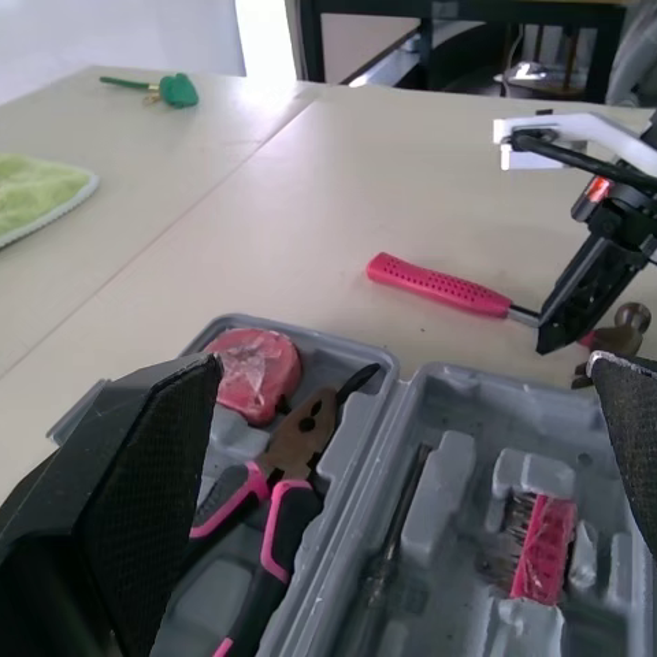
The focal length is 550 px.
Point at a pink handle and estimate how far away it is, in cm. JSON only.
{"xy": [389, 270], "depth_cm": 37.5}
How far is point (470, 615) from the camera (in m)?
0.208
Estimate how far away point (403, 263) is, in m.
0.379
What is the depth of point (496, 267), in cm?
38.9
